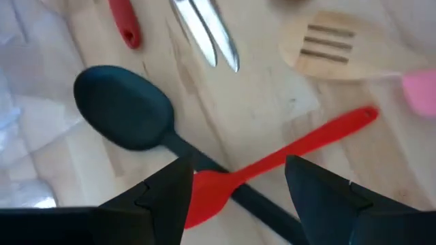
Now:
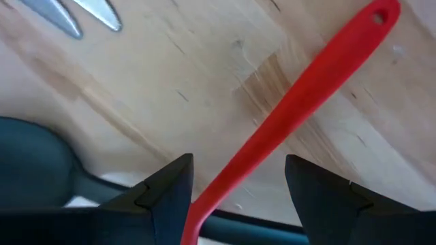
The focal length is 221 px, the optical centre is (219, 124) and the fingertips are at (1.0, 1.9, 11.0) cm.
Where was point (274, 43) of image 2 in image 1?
[312, 107]
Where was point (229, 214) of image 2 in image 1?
[254, 192]
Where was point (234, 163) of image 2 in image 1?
[264, 160]
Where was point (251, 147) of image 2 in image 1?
[278, 155]
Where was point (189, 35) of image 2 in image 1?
[270, 87]
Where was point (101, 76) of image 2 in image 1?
[213, 89]
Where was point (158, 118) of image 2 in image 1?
[232, 122]
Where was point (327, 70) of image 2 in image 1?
[335, 128]
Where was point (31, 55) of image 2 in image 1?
[183, 64]
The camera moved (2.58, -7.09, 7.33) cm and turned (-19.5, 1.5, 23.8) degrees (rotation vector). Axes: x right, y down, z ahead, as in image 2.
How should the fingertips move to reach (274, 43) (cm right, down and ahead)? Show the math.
In image 1: (312, 107)
Lens distortion: small
Corrected for the turn = (312, 107) rotated by (19.5, -1.5, -23.8) degrees = (283, -12)
Parallax in y = -12 - 43 = -55 px
Pixels from centre = -12 - 124 = -136 px
Depth = (focal length * move down - pixels from centre * move ahead) / parallax = (221 * (-7.09) - (-136) * 7.33) / (-55) = (-1566.89 - (-996.88)) / (-55) = -570.01 / (-55) = 10.4 cm
Right of the camera = (x - centre x) * depth / focal length = (274 - 219) * 10.4 / 221 = 2.6 cm
Down from the camera = (y - centre y) * depth / focal length = (43 - 124) * 10.4 / 221 = -3.8 cm
Offset = (right, down, depth) - fingertips = (2.6, -3.8, 10.4) - (1.0, 1.9, 11.0) = (1.6, -5.7, -0.6) cm
Between the fingers? no
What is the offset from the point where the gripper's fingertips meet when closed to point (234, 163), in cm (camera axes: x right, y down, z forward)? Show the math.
In image 1: (264, 160)
Lens distortion: small
Corrected for the turn = (264, 160) rotated by (19.5, -1.5, -23.8) degrees = (254, 66)
Parallax in y = 66 - 163 = -97 px
Pixels from centre = 66 - 124 = -58 px
Depth = (focal length * move down - pixels from centre * move ahead) / parallax = (221 * (-7.09) - (-58) * 7.33) / (-97) = (-1566.89 - (-425.14)) / (-97) = -1141.75 / (-97) = 11.8 cm
Right of the camera = (x - centre x) * depth / focal length = (234 - 219) * 11.8 / 221 = 0.8 cm
Down from the camera = (y - centre y) * depth / focal length = (163 - 124) * 11.8 / 221 = 2.1 cm
Offset = (right, down, depth) - fingertips = (0.8, 2.1, 11.8) - (1.0, 1.9, 11.0) = (-0.2, 0.2, 0.8) cm
Between the fingers? maybe
